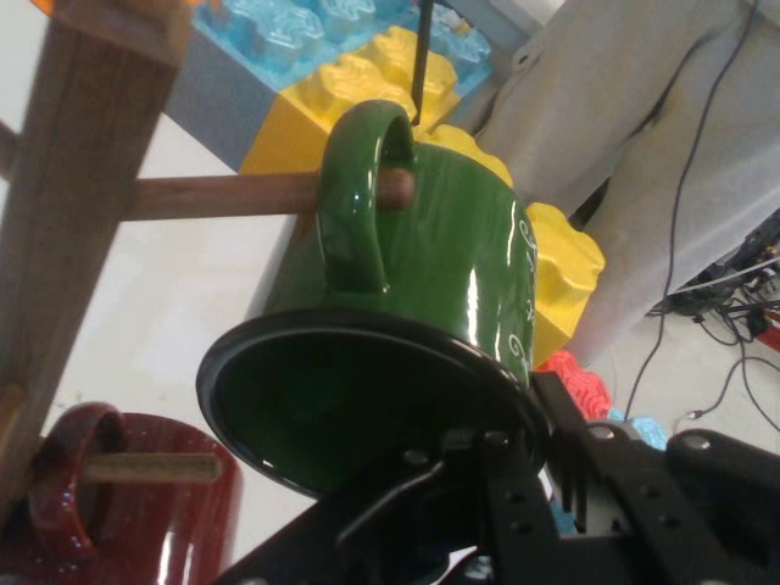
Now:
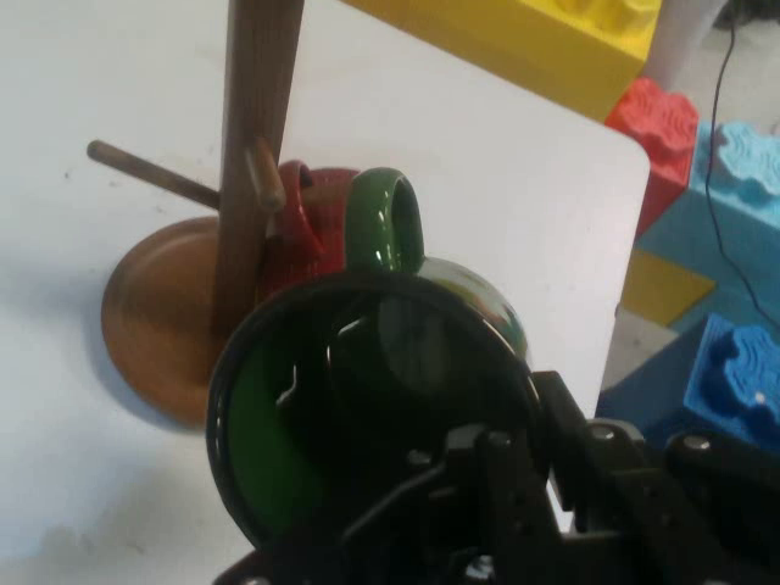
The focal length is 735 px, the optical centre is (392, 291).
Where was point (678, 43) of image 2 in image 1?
[605, 326]
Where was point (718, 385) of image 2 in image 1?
out of view
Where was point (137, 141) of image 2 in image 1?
out of view
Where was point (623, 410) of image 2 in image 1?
out of view
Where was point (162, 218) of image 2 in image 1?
out of view
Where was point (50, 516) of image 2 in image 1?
out of view
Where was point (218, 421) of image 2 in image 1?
moved
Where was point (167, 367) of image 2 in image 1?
out of view
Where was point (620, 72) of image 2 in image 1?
[545, 342]
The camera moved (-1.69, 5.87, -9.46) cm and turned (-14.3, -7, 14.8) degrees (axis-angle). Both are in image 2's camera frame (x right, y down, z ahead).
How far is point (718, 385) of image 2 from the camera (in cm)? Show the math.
In image 1: out of view, so can't triangulate
Depth ~ 82.8 cm
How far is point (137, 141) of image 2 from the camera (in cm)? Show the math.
In image 1: out of view, so can't triangulate
Depth ~ 53.3 cm
